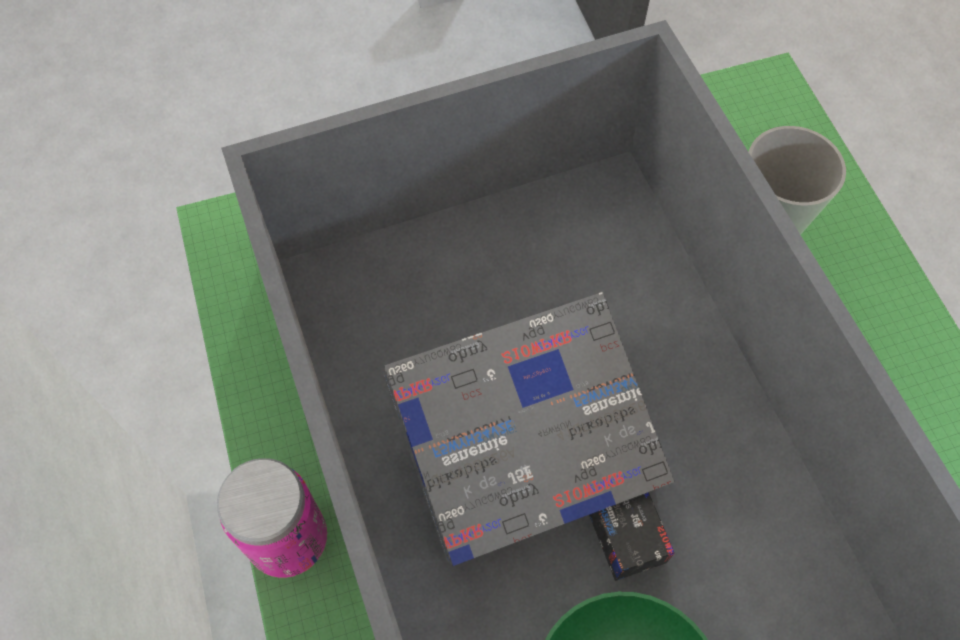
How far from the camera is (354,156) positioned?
811 mm

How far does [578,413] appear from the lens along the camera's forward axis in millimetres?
754

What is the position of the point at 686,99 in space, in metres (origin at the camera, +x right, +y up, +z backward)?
(0.178, 0.190, -0.808)

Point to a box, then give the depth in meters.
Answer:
[526, 427], 0.747 meters

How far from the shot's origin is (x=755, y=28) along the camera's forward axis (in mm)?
2146

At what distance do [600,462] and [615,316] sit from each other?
0.179 metres

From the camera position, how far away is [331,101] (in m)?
2.041

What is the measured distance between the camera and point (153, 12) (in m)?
2.156

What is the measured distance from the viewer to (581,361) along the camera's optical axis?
0.762 metres

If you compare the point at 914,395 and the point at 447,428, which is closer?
the point at 447,428

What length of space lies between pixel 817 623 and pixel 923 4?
1.892 meters

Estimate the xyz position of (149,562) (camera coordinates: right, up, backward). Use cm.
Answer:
(-45.4, -33.3, -128.6)

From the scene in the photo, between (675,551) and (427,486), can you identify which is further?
(675,551)

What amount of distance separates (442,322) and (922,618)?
0.464m

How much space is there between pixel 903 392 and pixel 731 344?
0.520ft

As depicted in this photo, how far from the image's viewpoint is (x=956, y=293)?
1834 mm

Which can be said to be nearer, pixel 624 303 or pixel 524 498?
pixel 524 498

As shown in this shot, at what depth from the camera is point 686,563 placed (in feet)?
2.547
